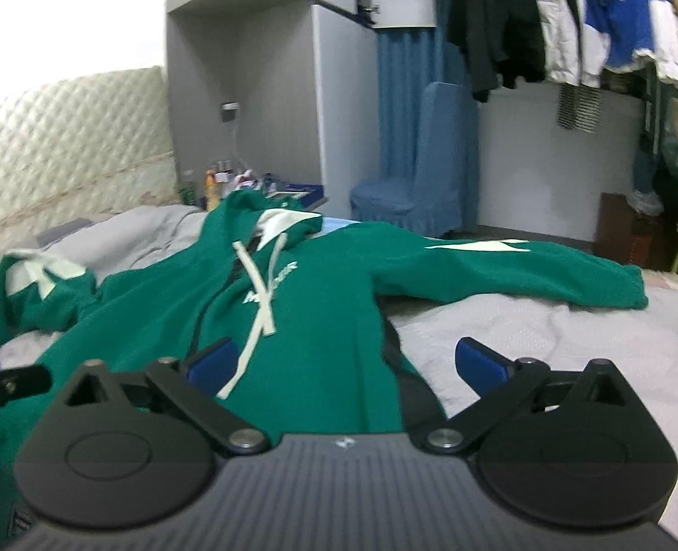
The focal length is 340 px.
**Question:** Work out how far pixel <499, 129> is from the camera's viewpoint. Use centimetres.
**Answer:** Pixel <499, 129> sits about 182.4 centimetres away.

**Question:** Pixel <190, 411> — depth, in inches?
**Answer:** That's 2.6 inches.

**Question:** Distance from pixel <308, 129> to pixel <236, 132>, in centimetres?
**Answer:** About 38.5 centimetres, straight-line.

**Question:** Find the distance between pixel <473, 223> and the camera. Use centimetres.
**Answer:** Its depth is about 204.1 centimetres.

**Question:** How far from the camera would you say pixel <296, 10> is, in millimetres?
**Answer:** 1090 millimetres, roughly.

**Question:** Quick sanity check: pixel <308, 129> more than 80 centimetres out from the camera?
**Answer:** Yes

